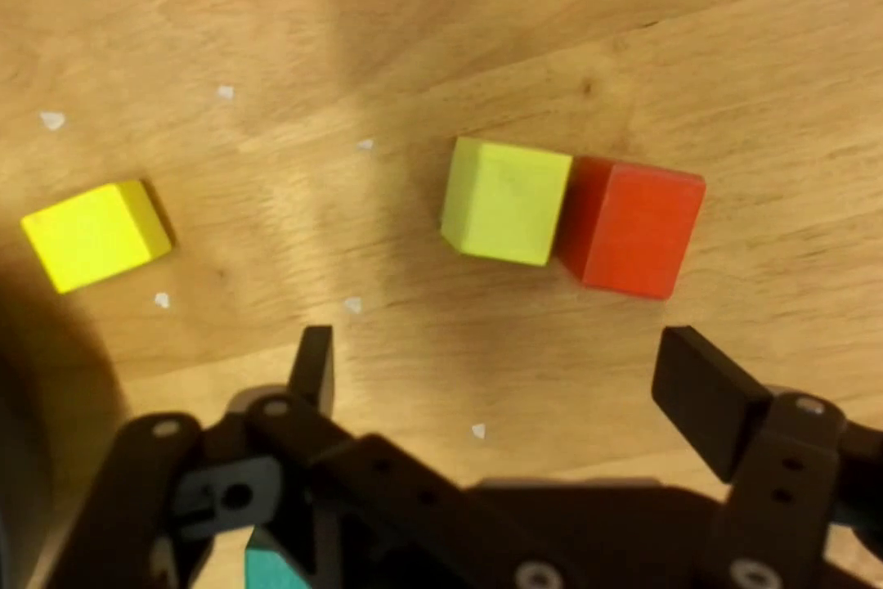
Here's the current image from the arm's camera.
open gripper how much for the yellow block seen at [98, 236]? About 3 cm
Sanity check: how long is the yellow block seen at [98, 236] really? About 4 cm
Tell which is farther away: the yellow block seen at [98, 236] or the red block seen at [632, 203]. The yellow block
